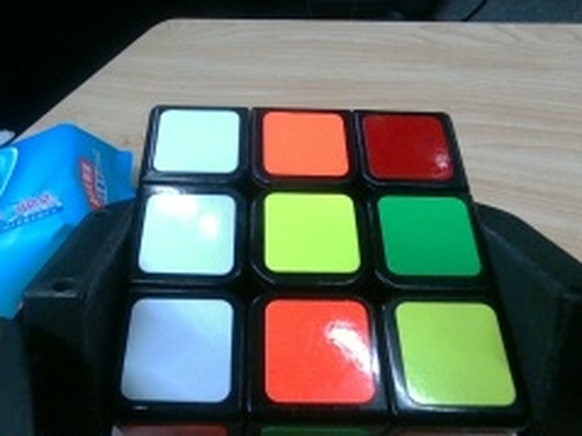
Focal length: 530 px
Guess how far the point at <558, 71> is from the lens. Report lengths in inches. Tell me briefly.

The estimated depth of the point at <558, 71> from the camera is 14.0 inches.

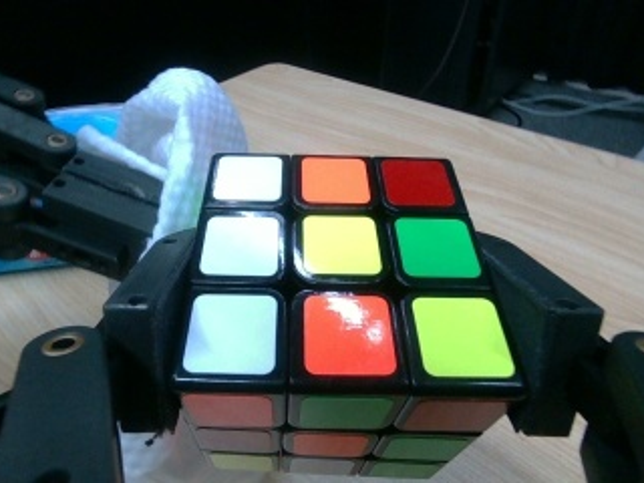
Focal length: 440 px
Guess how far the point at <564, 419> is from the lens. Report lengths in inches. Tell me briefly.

The estimated depth of the point at <564, 419> from the camera is 2.7 inches.

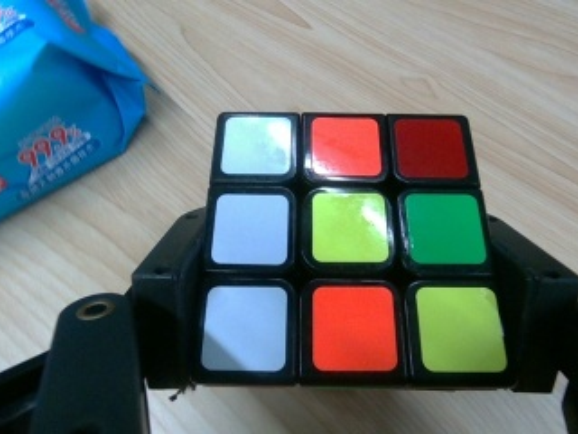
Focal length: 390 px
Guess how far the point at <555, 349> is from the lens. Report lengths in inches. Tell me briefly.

The estimated depth of the point at <555, 349> from the camera is 2.8 inches.

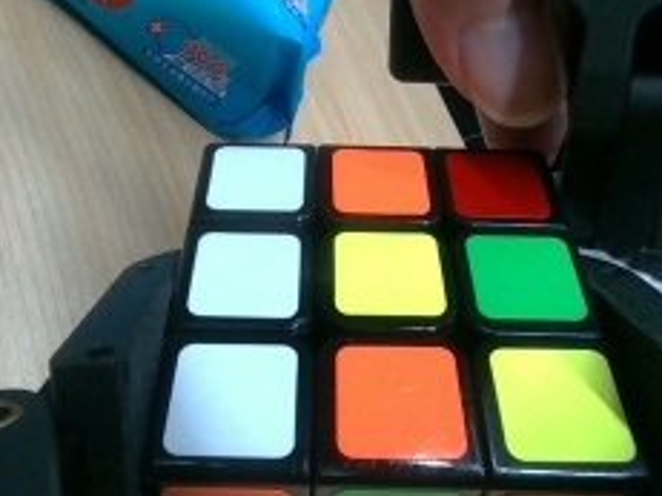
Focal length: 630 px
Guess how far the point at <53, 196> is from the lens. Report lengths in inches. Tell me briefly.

The estimated depth of the point at <53, 196> from the camera is 8.1 inches.

